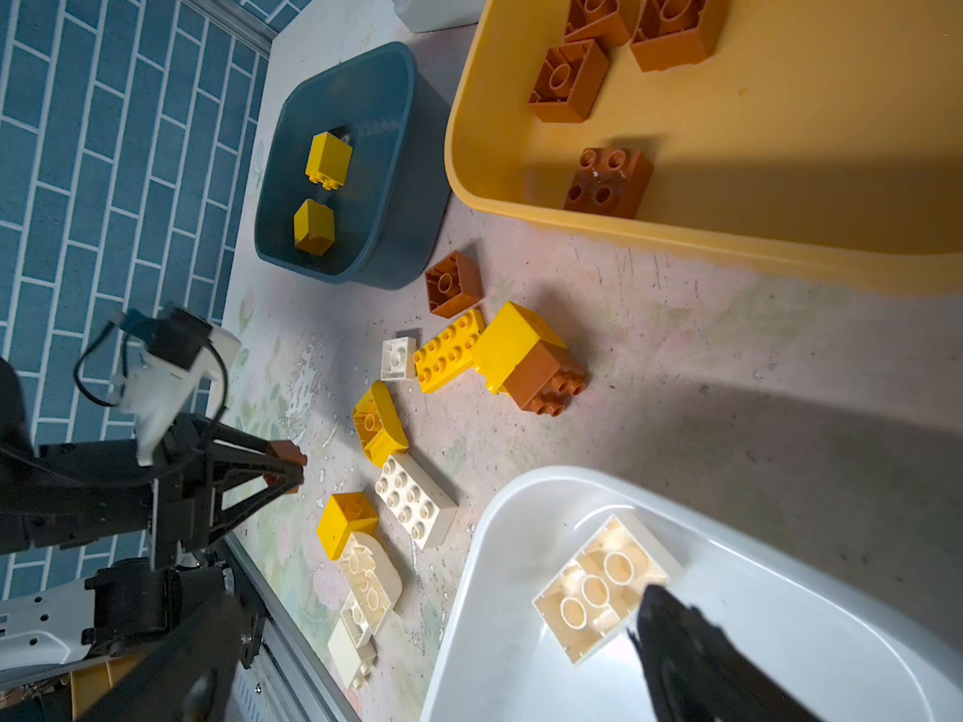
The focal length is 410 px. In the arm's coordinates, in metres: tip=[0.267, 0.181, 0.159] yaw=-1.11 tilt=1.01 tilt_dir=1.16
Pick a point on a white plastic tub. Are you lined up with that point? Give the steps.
White plastic tub: pixel (853, 657)
Going straight down, the gripper lands at: (630, 548)
Offset right in the image ≈ 0.065 m
Offset up in the image ≈ -0.030 m
Image right, in the arm's axes = (cos(yaw), sin(yaw)) = (cos(-1.11), sin(-1.11)) = (0.445, -0.896)
Image up, in the arm's axes = (-sin(yaw), cos(yaw)) = (0.896, 0.445)
Move = offset right * image right + offset up * image up = 0.065 * (0.445, -0.896) + (-0.030) * (0.896, 0.445) = (0.002, -0.072) m
Goal = tip + move = (0.267, 0.181) + (0.002, -0.072) = (0.269, 0.109) m
Distance to move = sqrt(0.002^2 + (-0.072)^2) = 0.072 m
Lined up (within 0.02 m)? 0.072 >= 0.02, so no
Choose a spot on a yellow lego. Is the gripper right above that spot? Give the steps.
Yellow lego: pixel (443, 357)
Going straight down, the gripper lands at: (630, 548)
Offset right in the image ≈ -0.120 m
Offset up in the image ≈ 0.109 m
Image right, in the arm's axes = (cos(yaw), sin(yaw)) = (cos(-1.11), sin(-1.11)) = (0.445, -0.896)
Image up, in the arm's axes = (-sin(yaw), cos(yaw)) = (0.896, 0.445)
Move = offset right * image right + offset up * image up = -0.120 * (0.445, -0.896) + 0.109 * (0.896, 0.445) = (0.044, 0.156) m
Goal = tip + move = (0.267, 0.181) + (0.044, 0.156) = (0.311, 0.337) m
Distance to move = sqrt(0.044^2 + 0.156^2) = 0.162 m
Lined up (within 0.02 m)? 0.162 >= 0.02, so no
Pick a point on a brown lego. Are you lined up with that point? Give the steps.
Brown lego: pixel (676, 33)
Going straight down, the gripper lands at: (630, 548)
Offset right in the image ≈ 0.049 m
Offset up in the image ≈ 0.217 m
Image right, in the arm's axes = (cos(yaw), sin(yaw)) = (cos(-1.11), sin(-1.11)) = (0.445, -0.896)
Image up, in the arm's axes = (-sin(yaw), cos(yaw)) = (0.896, 0.445)
Move = offset right * image right + offset up * image up = 0.049 * (0.445, -0.896) + 0.217 * (0.896, 0.445) = (0.216, 0.053) m
Goal = tip + move = (0.267, 0.181) + (0.216, 0.053) = (0.483, 0.234) m
Distance to move = sqrt(0.216^2 + 0.053^2) = 0.222 m
Lined up (within 0.02 m)? 0.222 >= 0.02, so no
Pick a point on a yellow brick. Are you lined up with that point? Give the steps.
Yellow brick: pixel (327, 166)
Going straight down, the gripper lands at: (630, 548)
Offset right in the image ≈ -0.261 m
Offset up in the image ≈ 0.327 m
Image right, in the arm's axes = (cos(yaw), sin(yaw)) = (cos(-1.11), sin(-1.11)) = (0.445, -0.896)
Image up, in the arm's axes = (-sin(yaw), cos(yaw)) = (0.896, 0.445)
Move = offset right * image right + offset up * image up = -0.261 * (0.445, -0.896) + 0.327 * (0.896, 0.445) = (0.177, 0.379) m
Goal = tip + move = (0.267, 0.181) + (0.177, 0.379) = (0.444, 0.560) m
Distance to move = sqrt(0.177^2 + 0.379^2) = 0.418 m
Lined up (within 0.02 m)? 0.418 >= 0.02, so no
